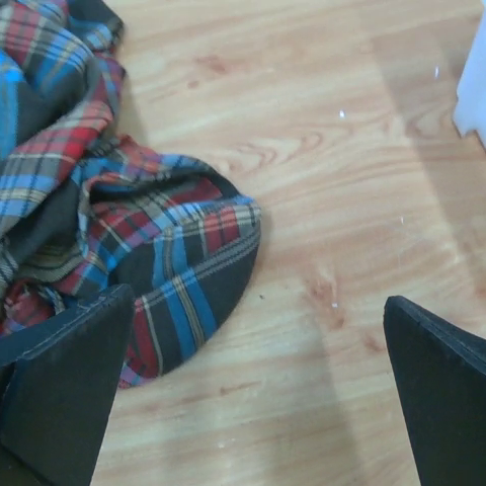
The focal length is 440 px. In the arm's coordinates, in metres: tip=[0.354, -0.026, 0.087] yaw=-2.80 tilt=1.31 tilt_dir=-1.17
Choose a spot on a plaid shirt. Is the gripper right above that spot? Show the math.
Plaid shirt: at (4, 208)
Where the gripper would land: (287, 348)
Gap right in the picture ≈ -0.116 m
Gap up in the picture ≈ 0.048 m
Picture right, in the arm's axes = (cos(yaw), sin(yaw)) = (cos(-2.80), sin(-2.80)) = (-0.942, -0.335)
Picture up, in the arm's axes = (-sin(yaw), cos(yaw)) = (0.335, -0.942)
Move = gap right × picture right + gap up × picture up = -0.116 × (-0.942, -0.335) + 0.048 × (0.335, -0.942) = (0.125, -0.006) m
New position = tip + move = (0.354, -0.026) + (0.125, -0.006) = (0.479, -0.032) m
Distance to move = √(0.125² + (-0.006)²) = 0.125 m
Lined up (within 0.02 m)? 0.125 ≥ 0.02, so no
